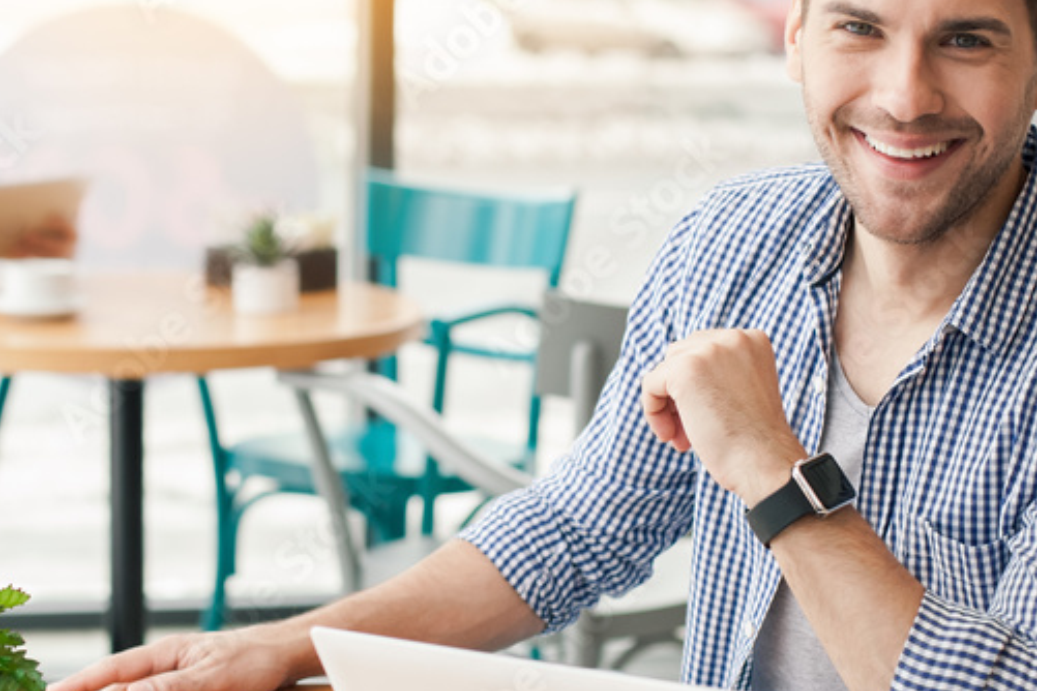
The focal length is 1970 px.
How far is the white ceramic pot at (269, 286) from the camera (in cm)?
336.9
